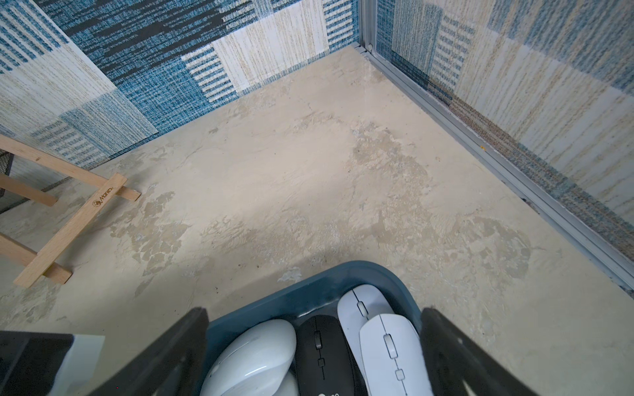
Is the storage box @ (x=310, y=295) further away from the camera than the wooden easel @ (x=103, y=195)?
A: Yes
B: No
B
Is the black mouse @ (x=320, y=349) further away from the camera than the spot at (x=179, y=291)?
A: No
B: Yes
A
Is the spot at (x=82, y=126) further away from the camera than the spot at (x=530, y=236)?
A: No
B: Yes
B
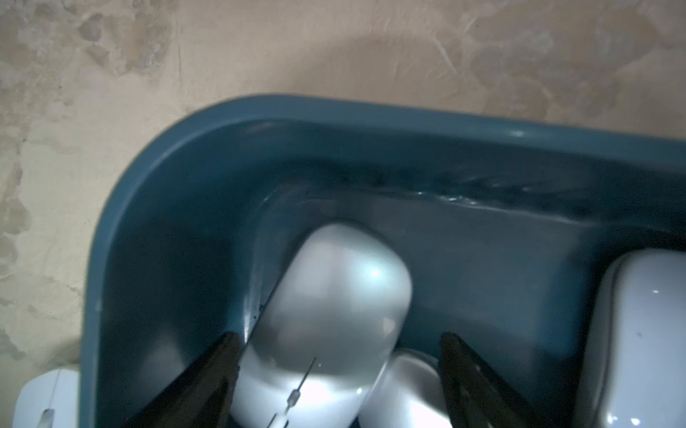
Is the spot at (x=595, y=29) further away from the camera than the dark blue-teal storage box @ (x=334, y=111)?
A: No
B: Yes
B
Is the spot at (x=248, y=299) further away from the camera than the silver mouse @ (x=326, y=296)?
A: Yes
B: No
A
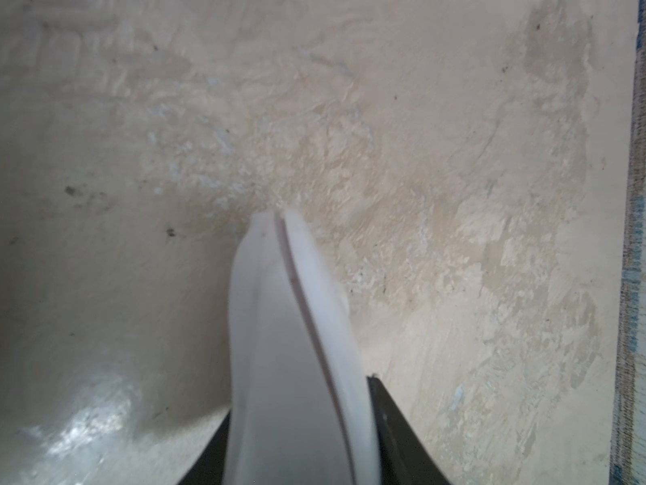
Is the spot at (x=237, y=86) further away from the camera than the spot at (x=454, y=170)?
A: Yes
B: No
B
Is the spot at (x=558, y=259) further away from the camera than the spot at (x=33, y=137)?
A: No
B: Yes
B
